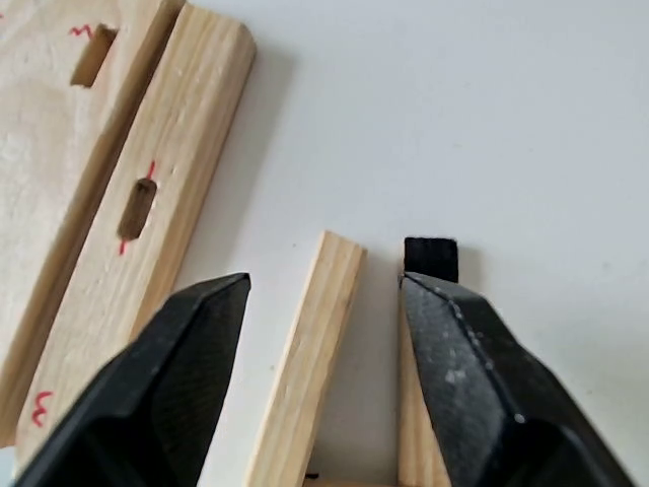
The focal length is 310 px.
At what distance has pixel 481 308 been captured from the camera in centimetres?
6.7

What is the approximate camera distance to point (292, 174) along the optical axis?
16.1 cm

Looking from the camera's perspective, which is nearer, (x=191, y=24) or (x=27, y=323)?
(x=27, y=323)

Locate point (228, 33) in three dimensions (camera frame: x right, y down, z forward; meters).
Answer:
(-0.048, -0.114, 0.155)

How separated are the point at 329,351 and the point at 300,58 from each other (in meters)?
0.161

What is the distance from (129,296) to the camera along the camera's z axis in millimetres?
127

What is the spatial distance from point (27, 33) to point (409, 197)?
0.219 m

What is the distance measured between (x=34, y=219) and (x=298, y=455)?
0.148 metres

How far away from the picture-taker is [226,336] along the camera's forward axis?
81 millimetres

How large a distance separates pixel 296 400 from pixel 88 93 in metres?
0.171

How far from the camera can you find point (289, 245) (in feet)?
0.502

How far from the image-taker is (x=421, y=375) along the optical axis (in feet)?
0.266

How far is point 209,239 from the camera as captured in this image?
15.6cm

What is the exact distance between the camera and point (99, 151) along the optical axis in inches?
5.55

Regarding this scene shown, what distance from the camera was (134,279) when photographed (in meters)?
0.128

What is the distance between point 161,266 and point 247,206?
5.0 cm

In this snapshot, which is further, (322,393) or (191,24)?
(191,24)

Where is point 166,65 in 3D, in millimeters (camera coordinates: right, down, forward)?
(-77, -96, 150)

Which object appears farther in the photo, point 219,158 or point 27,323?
point 219,158

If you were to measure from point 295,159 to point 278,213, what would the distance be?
3.1 centimetres

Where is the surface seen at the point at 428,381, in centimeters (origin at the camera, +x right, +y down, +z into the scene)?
(2.6, 3.0, 7.6)
